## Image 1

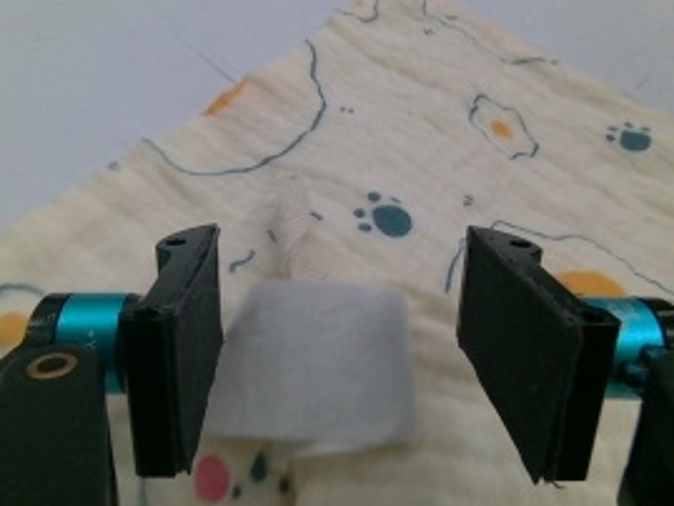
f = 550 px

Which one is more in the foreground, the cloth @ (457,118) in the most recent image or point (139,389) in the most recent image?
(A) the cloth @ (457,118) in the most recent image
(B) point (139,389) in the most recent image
(B)

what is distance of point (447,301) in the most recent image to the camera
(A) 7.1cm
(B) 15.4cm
(B)

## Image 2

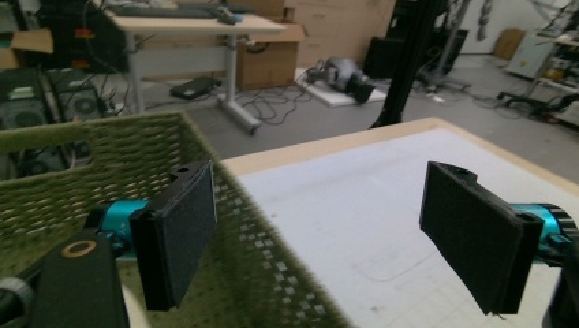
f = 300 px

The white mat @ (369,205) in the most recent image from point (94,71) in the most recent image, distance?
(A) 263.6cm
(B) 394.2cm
(A)

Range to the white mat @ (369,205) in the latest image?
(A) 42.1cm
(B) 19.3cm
(A)

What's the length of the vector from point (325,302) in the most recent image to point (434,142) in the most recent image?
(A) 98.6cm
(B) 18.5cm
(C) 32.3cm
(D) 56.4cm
(D)

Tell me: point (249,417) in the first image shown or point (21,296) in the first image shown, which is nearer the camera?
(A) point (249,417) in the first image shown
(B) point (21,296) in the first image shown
(A)

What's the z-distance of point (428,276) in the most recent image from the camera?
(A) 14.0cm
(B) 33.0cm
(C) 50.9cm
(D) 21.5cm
(B)

